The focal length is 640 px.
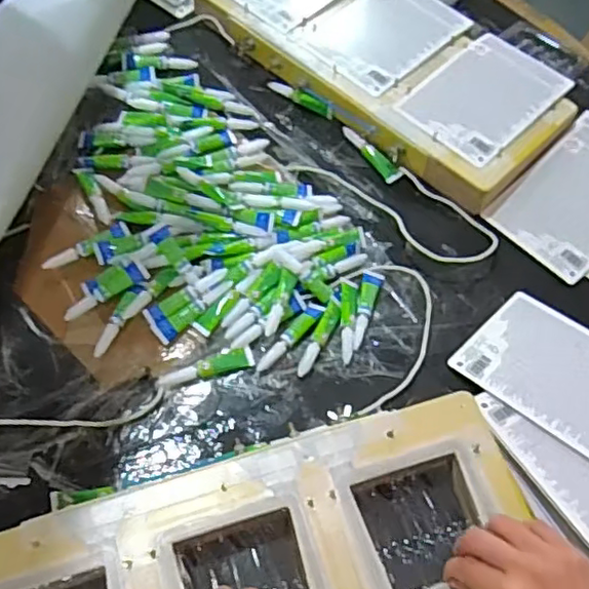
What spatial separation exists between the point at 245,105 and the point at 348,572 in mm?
496

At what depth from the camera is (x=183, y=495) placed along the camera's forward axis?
0.459 m

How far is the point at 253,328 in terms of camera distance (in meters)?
0.565

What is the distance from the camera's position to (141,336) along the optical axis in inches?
21.90

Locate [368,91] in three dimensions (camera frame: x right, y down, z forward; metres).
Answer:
(0.078, -0.209, 0.686)

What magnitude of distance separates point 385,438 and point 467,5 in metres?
0.587

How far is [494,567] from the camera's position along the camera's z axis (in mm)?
385

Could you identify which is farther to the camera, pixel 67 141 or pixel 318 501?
pixel 67 141

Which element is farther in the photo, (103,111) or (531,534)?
(103,111)

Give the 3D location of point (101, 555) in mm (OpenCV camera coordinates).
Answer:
(-136, 184, 436)

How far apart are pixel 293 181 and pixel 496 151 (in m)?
0.203

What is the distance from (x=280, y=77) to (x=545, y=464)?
1.638 feet

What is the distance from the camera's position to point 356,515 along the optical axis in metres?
0.456

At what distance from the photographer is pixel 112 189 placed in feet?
2.081

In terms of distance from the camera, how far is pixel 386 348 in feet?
1.868

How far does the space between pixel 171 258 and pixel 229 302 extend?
66mm

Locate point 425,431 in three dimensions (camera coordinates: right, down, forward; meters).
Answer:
(0.103, 0.108, 0.492)

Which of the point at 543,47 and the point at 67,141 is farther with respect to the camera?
the point at 543,47

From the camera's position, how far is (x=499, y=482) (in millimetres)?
467

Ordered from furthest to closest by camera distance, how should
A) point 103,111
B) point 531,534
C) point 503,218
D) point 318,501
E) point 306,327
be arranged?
point 103,111, point 503,218, point 306,327, point 318,501, point 531,534

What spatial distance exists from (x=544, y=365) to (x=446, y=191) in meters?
0.206

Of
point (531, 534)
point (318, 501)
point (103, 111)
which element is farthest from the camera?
point (103, 111)

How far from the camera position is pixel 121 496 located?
458 millimetres
